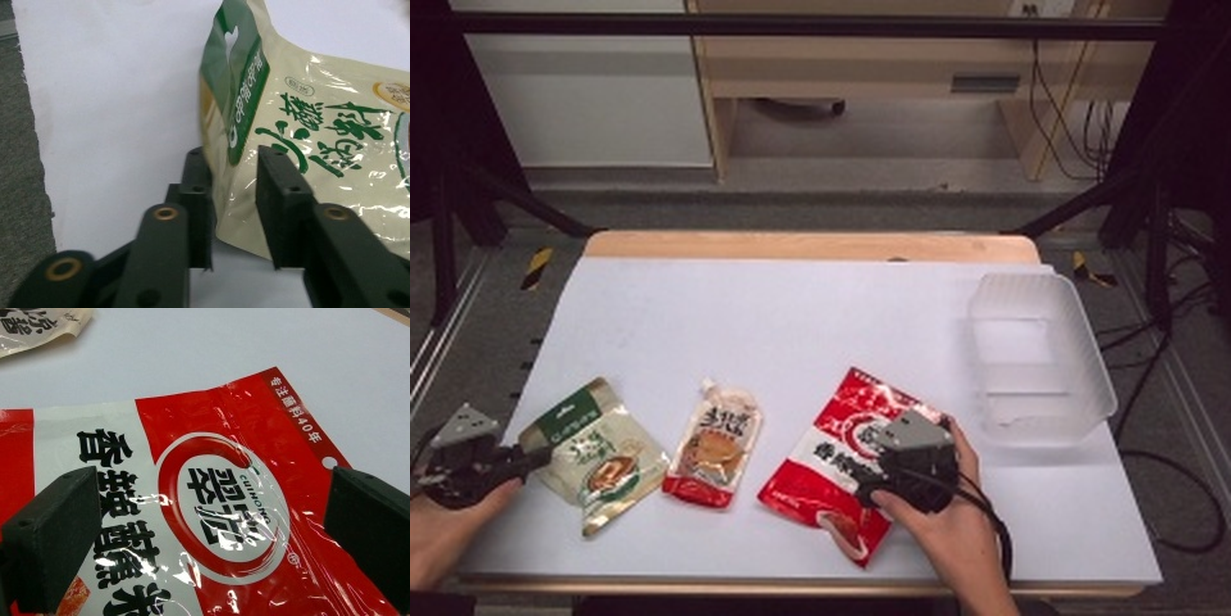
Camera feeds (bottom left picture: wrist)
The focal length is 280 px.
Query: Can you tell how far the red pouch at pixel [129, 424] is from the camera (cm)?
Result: 16.0
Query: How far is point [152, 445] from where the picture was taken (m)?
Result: 0.154
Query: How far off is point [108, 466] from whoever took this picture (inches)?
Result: 5.4
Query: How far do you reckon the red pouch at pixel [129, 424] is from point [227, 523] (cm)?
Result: 7.9
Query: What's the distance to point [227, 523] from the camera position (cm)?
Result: 13.6
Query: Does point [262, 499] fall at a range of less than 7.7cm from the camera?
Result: no
